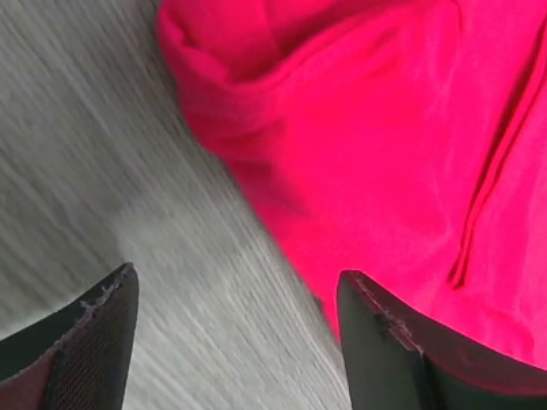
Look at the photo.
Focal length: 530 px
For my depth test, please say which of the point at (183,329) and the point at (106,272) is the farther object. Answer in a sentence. I'd go with the point at (183,329).
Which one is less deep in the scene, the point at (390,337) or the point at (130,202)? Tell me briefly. Should be the point at (390,337).
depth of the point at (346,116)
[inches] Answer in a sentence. It's about 6.4 inches away.
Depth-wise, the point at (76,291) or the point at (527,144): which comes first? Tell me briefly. Looks like the point at (76,291).
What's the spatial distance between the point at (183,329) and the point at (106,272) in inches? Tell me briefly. Around 1.5 inches, point to point.
